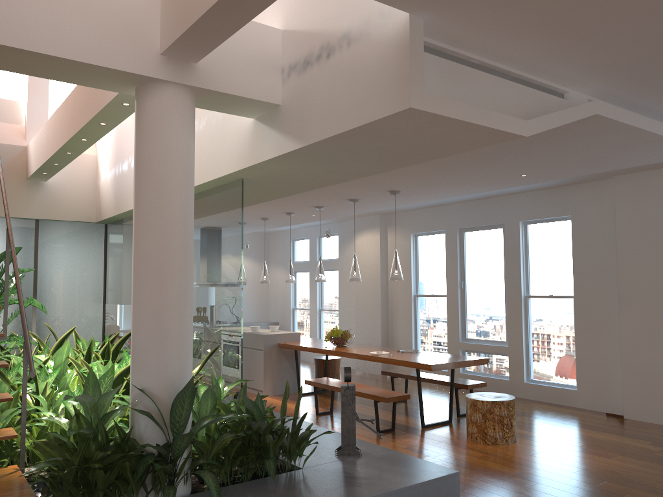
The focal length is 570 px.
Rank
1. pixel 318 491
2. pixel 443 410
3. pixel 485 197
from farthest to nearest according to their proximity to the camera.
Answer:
pixel 485 197
pixel 443 410
pixel 318 491

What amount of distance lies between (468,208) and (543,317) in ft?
6.26

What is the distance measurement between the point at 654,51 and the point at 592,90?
0.60m

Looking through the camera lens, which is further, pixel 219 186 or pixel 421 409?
pixel 421 409

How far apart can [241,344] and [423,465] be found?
1.51 m

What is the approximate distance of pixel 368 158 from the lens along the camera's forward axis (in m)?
3.61

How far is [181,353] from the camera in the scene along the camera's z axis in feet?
10.1

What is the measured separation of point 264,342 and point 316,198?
2226 millimetres

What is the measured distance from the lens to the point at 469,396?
5556mm

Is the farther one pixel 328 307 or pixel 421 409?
pixel 328 307

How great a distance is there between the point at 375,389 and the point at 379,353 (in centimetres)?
51

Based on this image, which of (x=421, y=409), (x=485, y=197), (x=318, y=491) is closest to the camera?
(x=318, y=491)

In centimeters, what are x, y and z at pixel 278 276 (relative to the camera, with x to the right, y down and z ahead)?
(-116, 62, 1259)

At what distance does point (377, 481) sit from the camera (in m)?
3.20

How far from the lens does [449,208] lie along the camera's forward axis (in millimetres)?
8672

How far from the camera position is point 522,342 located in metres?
7.57

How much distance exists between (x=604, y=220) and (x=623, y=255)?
0.52m

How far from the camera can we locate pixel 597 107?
3.59m

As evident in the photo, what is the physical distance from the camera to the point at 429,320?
9.03 metres

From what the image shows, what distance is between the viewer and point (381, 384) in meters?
8.67

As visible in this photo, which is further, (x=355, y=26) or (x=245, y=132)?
(x=245, y=132)

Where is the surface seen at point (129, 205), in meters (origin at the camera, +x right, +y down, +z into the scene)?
(-2.07, -0.44, 5.88)

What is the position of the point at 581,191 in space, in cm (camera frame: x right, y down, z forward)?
(304, -70, 698)
